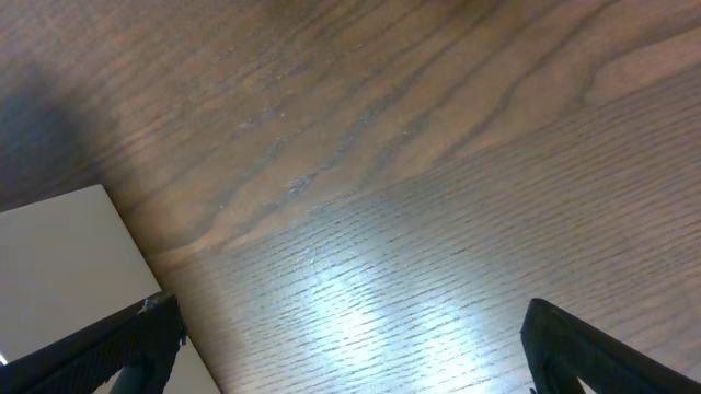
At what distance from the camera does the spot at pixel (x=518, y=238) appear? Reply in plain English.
The depth of the spot at pixel (x=518, y=238) is 200 millimeters.
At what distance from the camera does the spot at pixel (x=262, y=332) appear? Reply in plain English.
The depth of the spot at pixel (x=262, y=332) is 241 millimeters.
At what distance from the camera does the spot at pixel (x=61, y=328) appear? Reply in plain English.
The depth of the spot at pixel (x=61, y=328) is 175 millimeters.
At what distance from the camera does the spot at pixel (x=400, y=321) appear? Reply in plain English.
The depth of the spot at pixel (x=400, y=321) is 225 millimeters.
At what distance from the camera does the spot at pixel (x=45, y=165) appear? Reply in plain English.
The depth of the spot at pixel (x=45, y=165) is 229 millimeters.
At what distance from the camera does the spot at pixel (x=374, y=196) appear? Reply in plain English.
The depth of the spot at pixel (x=374, y=196) is 205 millimeters.
